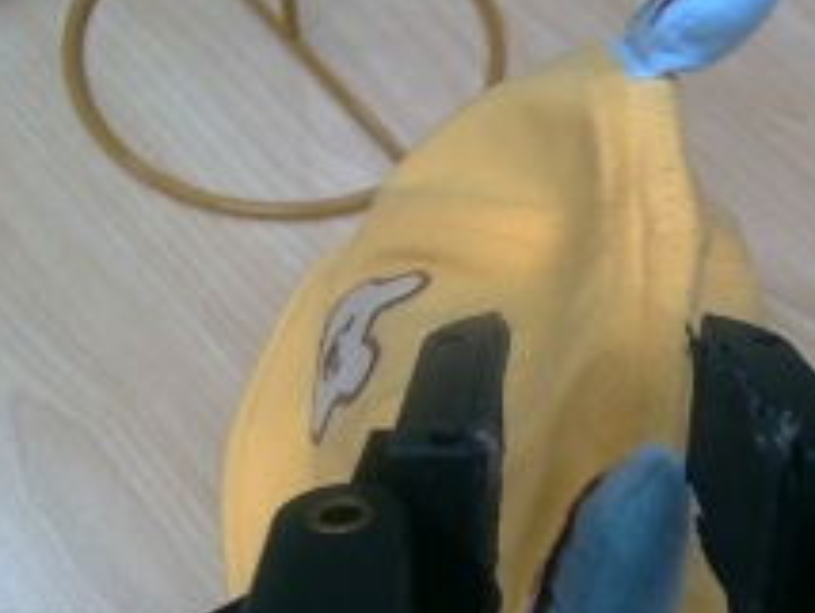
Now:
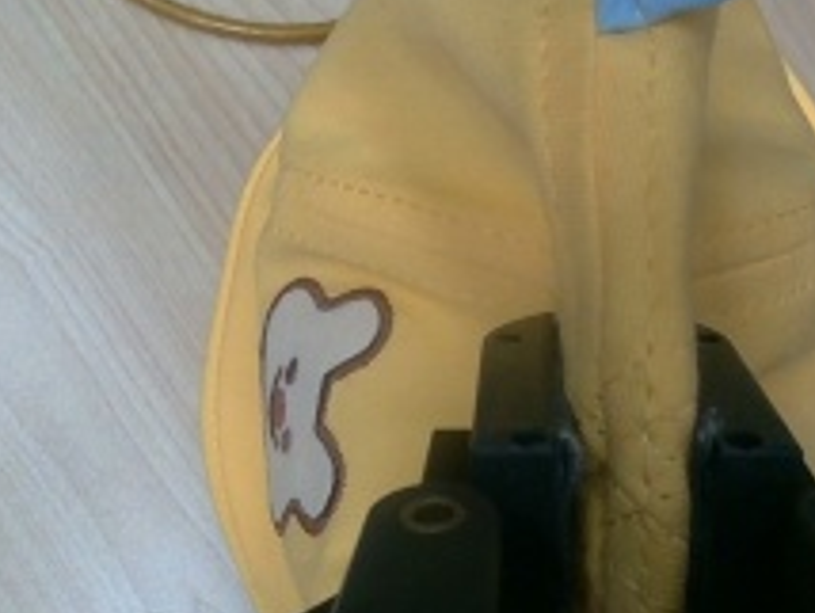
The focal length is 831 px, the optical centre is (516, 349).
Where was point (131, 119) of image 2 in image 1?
[187, 296]
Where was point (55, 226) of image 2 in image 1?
[121, 395]
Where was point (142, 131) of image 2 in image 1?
[197, 304]
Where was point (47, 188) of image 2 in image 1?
[113, 363]
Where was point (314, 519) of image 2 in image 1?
hidden
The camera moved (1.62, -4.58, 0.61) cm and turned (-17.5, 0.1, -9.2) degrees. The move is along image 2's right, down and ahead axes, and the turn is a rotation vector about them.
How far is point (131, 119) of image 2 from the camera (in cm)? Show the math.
In image 1: (187, 296)
Lens distortion: small
With the camera's turn undone = (187, 296) rotated by (17.5, -0.1, 9.2) degrees = (194, -30)
Shift in y = -30 − 119 = -149 px
Pixels from centre = -30 − 349 = -379 px
Depth = (focal length × move down − pixels from centre × move ahead) ÷ shift = (831 × (-4.58) − (-379) × 0.61) ÷ (-149) = (-3805.98 − (-231.19)) ÷ (-149) = -3574.79 ÷ (-149) = 24.0 cm
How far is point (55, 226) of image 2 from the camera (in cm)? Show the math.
In image 1: (121, 395)
Lens distortion: small
With the camera's turn undone = (121, 395) rotated by (17.5, -0.1, 9.2) degrees = (121, 70)
Shift in y = 70 − 226 = -156 px
Pixels from centre = 70 − 349 = -279 px
Depth = (focal length × move down − pixels from centre × move ahead) ÷ shift = (831 × (-4.58) − (-279) × 0.61) ÷ (-156) = (-3805.98 − (-170.19)) ÷ (-156) = -3635.79 ÷ (-156) = 23.3 cm
